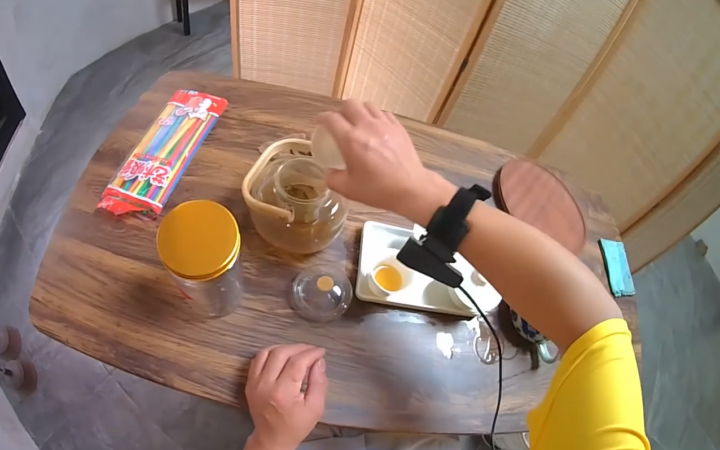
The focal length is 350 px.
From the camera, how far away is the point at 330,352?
1.430 feet

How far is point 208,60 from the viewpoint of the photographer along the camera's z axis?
1812 millimetres

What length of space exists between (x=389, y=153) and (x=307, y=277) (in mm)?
224

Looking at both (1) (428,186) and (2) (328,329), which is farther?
(2) (328,329)

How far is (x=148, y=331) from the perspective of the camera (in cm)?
38.0

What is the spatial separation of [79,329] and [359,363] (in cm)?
39.5

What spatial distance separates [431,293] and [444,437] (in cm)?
35.3

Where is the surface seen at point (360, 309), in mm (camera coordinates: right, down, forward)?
(2, 117, 477)

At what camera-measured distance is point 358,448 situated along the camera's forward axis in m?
0.546

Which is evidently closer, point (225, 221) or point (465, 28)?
point (225, 221)

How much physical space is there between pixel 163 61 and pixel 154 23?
0.359m

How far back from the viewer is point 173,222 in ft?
1.001

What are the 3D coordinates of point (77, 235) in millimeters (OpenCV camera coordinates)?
(-450, 17, 421)

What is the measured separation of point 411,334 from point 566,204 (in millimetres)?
501

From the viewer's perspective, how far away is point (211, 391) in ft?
1.193

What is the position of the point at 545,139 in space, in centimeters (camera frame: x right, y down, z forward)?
(76.4, -33.7, 123.6)

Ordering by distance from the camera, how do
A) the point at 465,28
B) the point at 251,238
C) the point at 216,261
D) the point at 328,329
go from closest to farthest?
the point at 216,261
the point at 328,329
the point at 251,238
the point at 465,28

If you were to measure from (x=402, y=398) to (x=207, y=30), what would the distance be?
7.806ft

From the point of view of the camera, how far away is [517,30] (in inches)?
32.74

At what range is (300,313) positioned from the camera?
1.481ft

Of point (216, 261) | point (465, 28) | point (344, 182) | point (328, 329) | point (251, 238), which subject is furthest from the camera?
point (465, 28)

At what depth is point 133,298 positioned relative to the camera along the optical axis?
15.51 inches

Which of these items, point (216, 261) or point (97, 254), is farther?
point (97, 254)
